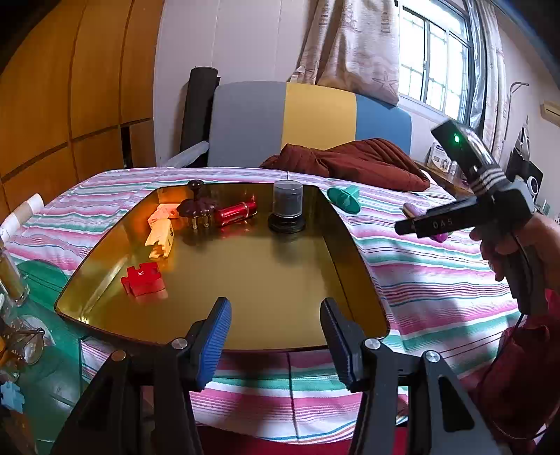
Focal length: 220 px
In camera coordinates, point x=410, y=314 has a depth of 7.6 inches.
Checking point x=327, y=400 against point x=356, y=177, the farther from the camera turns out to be point x=356, y=177.
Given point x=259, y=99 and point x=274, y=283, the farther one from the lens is point x=259, y=99.
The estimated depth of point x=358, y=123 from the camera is 36.6 inches.
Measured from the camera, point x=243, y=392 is 5.2 inches away.
